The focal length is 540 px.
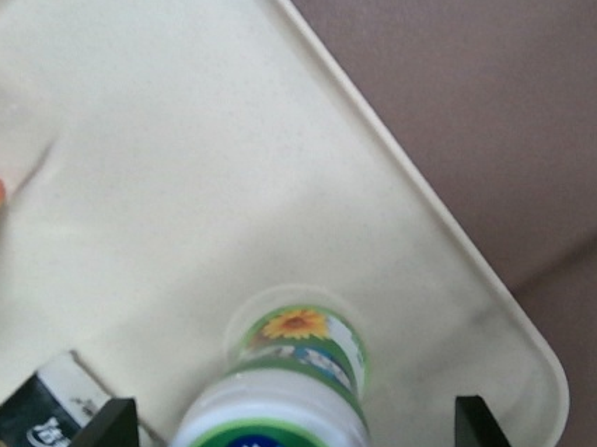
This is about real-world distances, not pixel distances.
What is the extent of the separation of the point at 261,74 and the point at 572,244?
131mm

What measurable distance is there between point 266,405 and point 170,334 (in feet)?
0.321

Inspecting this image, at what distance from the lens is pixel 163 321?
0.217 metres

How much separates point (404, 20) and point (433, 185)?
6.1 cm

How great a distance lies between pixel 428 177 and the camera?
0.197m

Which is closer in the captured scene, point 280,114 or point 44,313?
point 280,114

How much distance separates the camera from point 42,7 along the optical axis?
0.672ft

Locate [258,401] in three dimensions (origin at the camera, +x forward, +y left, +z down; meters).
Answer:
(0.131, 0.009, 0.043)

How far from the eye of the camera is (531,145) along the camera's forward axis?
19.0 cm

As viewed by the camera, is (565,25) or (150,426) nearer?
(565,25)

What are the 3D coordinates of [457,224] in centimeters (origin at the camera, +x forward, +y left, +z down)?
(19.3, -5.8, 0.1)

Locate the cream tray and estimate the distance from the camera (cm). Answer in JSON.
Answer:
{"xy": [231, 132], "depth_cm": 20.2}

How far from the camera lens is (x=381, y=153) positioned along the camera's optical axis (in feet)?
0.642

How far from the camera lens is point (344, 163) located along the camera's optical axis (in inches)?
7.81

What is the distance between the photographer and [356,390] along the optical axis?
172 mm

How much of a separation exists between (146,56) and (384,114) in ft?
0.297

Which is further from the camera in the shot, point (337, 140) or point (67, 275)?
point (67, 275)

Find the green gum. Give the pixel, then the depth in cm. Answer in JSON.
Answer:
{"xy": [280, 440], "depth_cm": 12.9}

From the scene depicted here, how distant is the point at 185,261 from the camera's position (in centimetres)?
21.2
